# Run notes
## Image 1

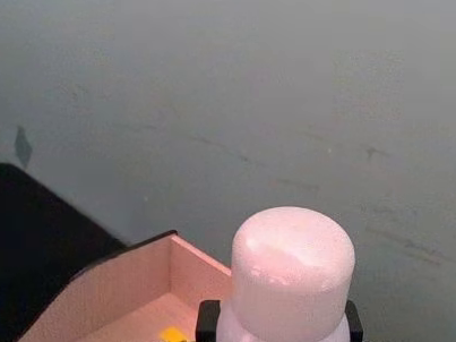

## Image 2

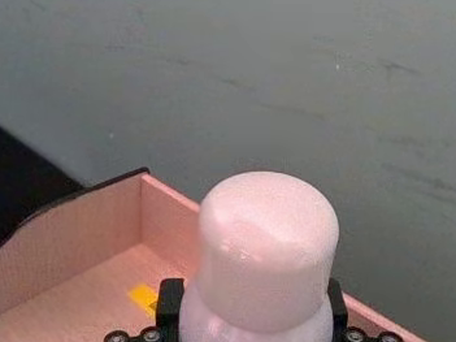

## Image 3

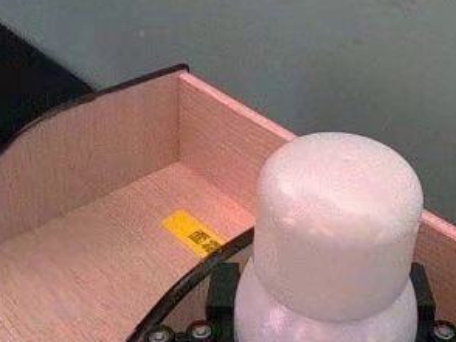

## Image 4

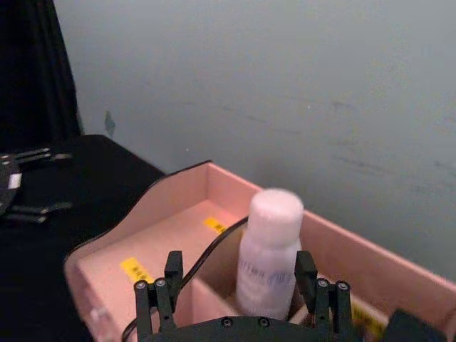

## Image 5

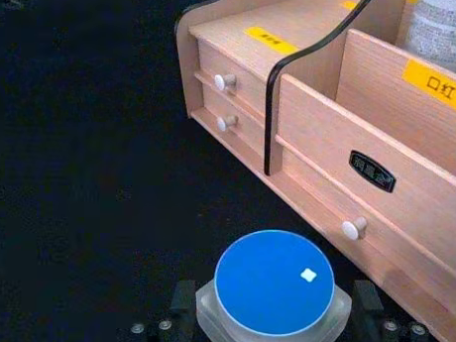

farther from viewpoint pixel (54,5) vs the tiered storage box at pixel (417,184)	pixel (54,5)
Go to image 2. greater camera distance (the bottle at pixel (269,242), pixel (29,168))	pixel (29,168)
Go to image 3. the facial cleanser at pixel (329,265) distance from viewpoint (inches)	4.6
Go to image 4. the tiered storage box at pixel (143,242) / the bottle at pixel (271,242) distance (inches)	6.7
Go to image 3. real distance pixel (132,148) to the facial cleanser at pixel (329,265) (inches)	8.2
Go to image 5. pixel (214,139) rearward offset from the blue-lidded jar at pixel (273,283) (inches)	6.6
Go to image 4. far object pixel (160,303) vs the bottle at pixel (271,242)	bottle at pixel (271,242)
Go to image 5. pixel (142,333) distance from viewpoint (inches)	5.3
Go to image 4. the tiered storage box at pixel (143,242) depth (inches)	11.8
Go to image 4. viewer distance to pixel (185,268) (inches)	10.7
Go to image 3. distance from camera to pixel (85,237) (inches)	11.4
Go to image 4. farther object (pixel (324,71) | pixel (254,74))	pixel (254,74)
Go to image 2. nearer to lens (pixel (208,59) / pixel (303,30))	pixel (303,30)
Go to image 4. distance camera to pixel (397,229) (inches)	12.0
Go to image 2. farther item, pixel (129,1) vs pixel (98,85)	pixel (98,85)
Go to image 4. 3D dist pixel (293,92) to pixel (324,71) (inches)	1.8
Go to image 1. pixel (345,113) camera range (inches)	12.6
